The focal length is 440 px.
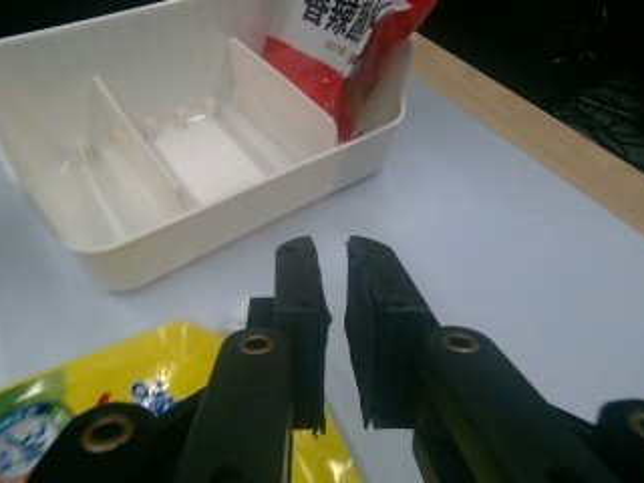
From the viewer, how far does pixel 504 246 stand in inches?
11.42

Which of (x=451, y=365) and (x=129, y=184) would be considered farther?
(x=129, y=184)

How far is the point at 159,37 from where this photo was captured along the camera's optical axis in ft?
0.924

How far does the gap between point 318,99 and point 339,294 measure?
0.124 m

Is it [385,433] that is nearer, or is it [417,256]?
[385,433]

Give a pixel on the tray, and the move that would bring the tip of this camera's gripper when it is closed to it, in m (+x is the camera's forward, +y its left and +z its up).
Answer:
(170,141), offset (0.208, 0.115, 0.083)

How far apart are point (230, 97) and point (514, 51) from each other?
137.2 cm

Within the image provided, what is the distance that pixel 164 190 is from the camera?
0.849 feet

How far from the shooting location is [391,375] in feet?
0.262

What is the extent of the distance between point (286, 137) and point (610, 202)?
0.257 m

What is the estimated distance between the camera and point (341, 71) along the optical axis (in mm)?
274

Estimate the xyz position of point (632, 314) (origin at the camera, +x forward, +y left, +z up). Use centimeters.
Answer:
(26.7, -18.2, -4.3)

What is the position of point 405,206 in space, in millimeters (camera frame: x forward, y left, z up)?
(303, -57, 24)

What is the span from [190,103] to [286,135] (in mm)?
83

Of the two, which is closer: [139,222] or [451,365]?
[451,365]

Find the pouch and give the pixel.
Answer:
[67,413]

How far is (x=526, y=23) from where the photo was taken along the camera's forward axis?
4.464 feet

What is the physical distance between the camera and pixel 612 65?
1.606 metres

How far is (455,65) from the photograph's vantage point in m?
0.473
